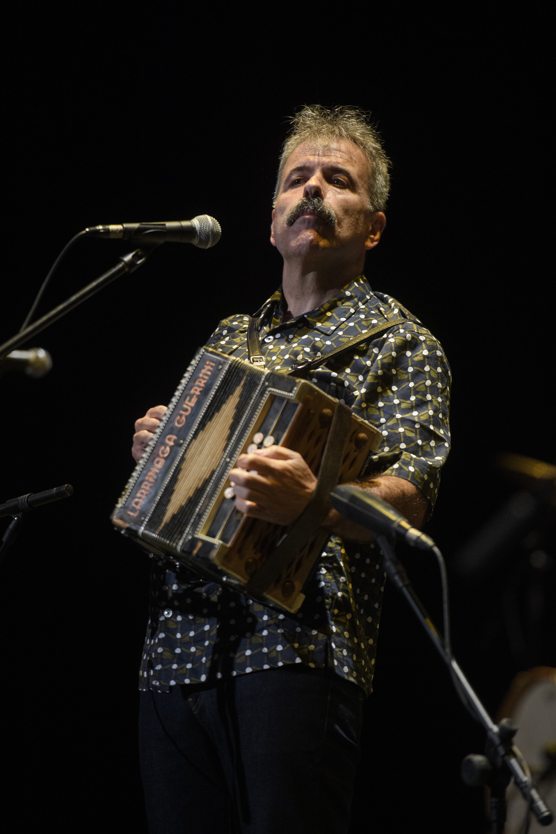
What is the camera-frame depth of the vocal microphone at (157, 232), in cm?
494.1
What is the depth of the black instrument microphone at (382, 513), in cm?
462.8
